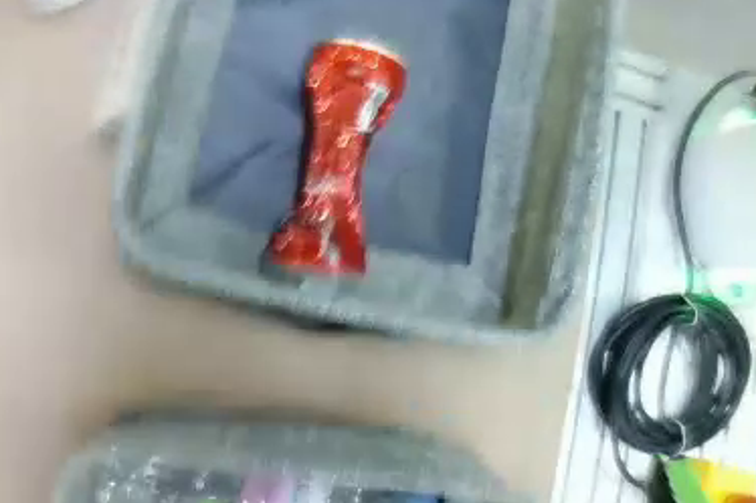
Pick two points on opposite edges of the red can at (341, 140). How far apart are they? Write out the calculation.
True span ≈ 11.7 cm
Edges: (314, 273), (363, 41)
Apparent span = √((363 - 314)² + (273 - 41)²) = 237 px
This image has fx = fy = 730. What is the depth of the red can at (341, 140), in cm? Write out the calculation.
Depth = focal length · true span / apparent span = 730 · 11.7 / 237 = 36.0 cm
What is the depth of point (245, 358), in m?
0.384
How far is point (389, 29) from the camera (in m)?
0.399
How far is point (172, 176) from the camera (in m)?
0.358
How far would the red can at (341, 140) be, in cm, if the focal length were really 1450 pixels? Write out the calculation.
Depth = focal length · true span / apparent span = 1450 · 11.7 / 237 = 71.6 cm
